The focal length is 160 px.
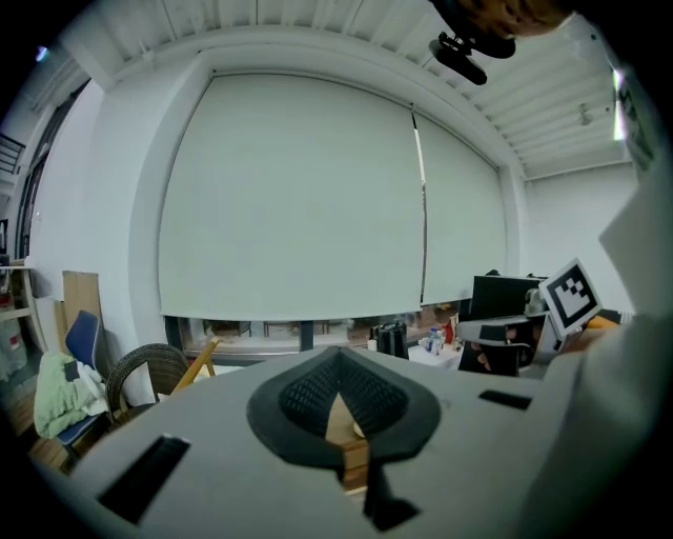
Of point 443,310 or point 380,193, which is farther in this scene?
point 443,310

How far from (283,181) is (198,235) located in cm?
56.0

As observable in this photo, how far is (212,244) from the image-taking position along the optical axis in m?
0.723

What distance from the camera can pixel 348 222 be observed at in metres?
0.923

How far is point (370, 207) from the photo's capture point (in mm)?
959

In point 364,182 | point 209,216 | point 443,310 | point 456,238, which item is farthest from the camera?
point 443,310

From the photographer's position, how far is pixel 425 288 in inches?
44.08

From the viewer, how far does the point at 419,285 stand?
43.19 inches

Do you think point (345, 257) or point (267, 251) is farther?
point (345, 257)

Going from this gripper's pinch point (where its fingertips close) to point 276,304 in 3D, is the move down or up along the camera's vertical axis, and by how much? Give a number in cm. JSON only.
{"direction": "down", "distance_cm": 14.5}

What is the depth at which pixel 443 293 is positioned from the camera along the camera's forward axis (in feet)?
3.894

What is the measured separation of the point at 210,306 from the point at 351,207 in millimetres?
996

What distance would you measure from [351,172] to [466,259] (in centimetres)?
131.6

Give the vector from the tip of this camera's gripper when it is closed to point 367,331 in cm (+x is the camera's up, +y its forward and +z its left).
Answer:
(-49.2, 120.9, -26.6)

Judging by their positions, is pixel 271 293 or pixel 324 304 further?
pixel 324 304

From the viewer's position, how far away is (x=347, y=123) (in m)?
0.888

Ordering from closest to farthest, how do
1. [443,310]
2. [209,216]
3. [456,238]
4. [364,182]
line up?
1. [209,216]
2. [364,182]
3. [456,238]
4. [443,310]

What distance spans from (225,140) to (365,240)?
3.539 ft

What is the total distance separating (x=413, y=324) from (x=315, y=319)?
3.865 ft

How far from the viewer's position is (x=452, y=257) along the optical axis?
3.957 ft

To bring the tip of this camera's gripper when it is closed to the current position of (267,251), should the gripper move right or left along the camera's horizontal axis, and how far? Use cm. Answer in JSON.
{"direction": "left", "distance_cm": 37.4}

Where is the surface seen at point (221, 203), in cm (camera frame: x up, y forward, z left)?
(35.5, 72.2, 62.6)

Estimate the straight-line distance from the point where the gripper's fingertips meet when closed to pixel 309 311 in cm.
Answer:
81.2

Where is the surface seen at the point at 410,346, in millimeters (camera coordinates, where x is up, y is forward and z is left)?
(-680, 1225, -647)

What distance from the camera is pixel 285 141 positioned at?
0.790 metres

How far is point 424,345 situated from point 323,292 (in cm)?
102.6

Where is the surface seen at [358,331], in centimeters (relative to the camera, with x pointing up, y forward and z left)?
(-54.3, 132.1, -19.1)
